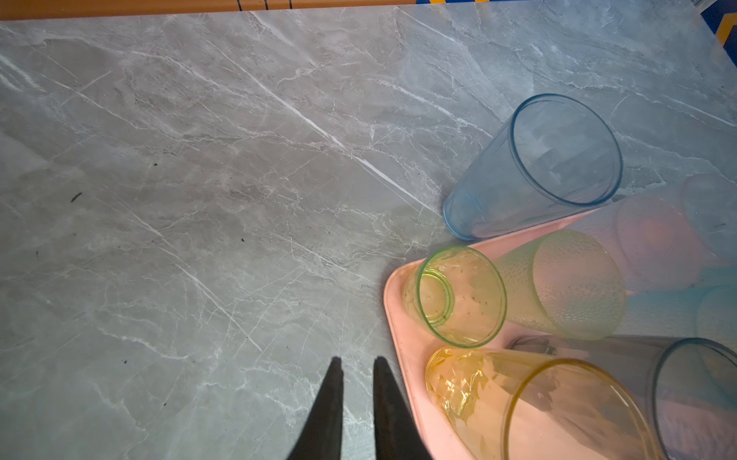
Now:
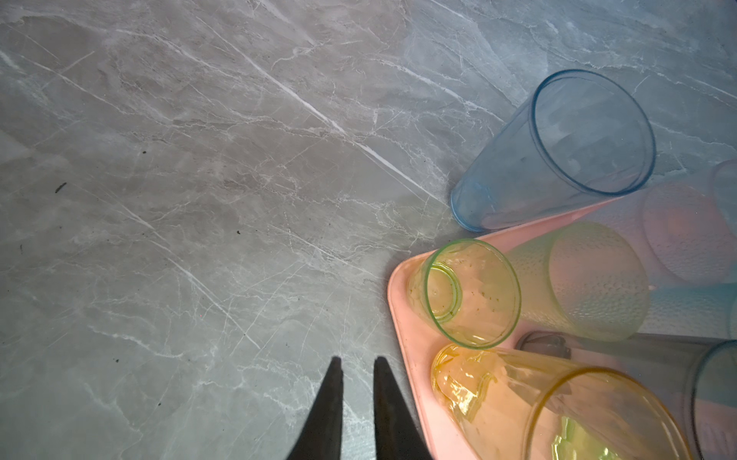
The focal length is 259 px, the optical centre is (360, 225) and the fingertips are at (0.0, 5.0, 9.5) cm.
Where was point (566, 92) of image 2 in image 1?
[544, 112]
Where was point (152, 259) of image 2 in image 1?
[160, 265]
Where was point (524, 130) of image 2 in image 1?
[505, 147]
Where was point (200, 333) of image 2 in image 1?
[205, 336]
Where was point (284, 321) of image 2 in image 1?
[285, 324]
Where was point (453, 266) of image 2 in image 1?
[446, 272]
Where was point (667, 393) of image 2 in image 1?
[634, 384]
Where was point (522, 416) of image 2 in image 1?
[503, 404]
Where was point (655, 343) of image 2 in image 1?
[627, 339]
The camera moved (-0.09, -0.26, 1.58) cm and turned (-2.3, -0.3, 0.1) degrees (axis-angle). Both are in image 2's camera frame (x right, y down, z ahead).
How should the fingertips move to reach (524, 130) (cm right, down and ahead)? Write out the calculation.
In image 1: (505, 147)
Lens distortion: small, but non-square pixels can throw off triangulation
Depth: about 15.8 cm
Right of the camera: about 10.1 cm
Down from the camera: about -5.5 cm
Offset = (right, down, depth) - fingertips = (10.1, -5.5, 15.8) - (0.0, 5.0, 9.5) = (10.1, -10.5, 6.3) cm
Would closing now pinch that exact spot? no
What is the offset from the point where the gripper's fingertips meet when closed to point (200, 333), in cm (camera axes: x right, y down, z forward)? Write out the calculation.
In image 1: (205, 336)
Lens distortion: small
Corrected for the turn = (205, 336) rotated by (2.3, 0.3, -0.1) degrees = (209, 324)
Shift in x = 209 - 200 = 9 px, too small to triangulate
Depth: about 23.4 cm
Right of the camera: about -14.5 cm
Down from the camera: about 9.2 cm
Offset = (right, down, depth) - fingertips = (-14.5, 9.2, 23.4) - (0.0, 5.0, 9.5) = (-14.5, 4.2, 13.9) cm
Would closing now pinch that exact spot? no
